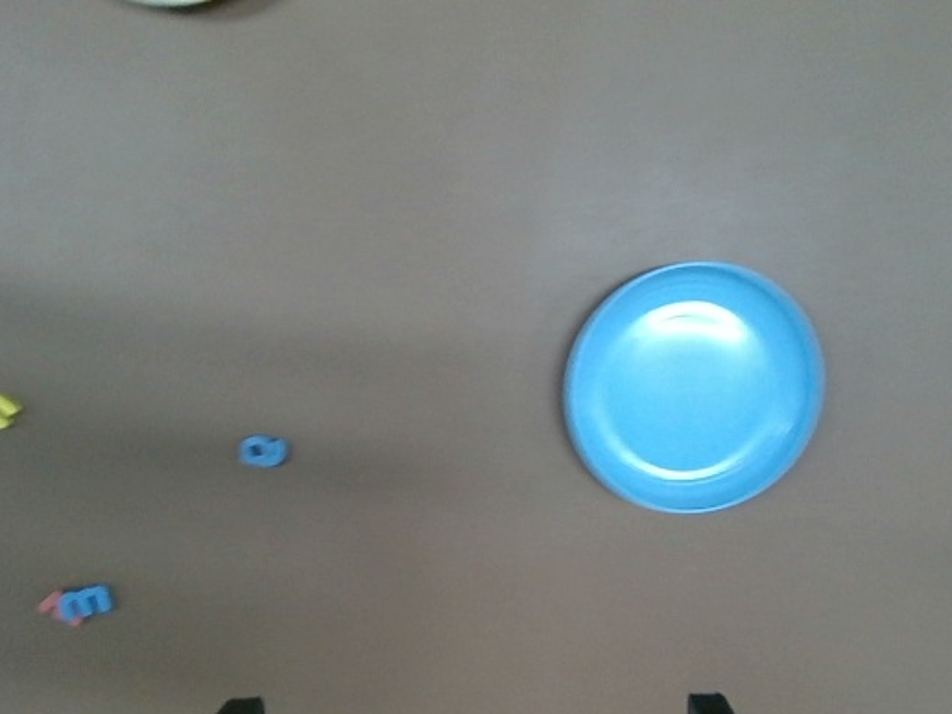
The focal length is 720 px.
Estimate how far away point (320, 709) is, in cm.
63.8
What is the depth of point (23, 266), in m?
0.551
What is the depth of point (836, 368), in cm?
57.5
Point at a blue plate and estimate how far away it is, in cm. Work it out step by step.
Pixel: (696, 377)
Edge pixels: (565, 387), (823, 387)
Apparent span = 823 - 565 = 258 px
Real span ~ 20.2 cm
Distance = focal length * real span / apparent span = 720 * 20.2 / 258 = 56.4 cm
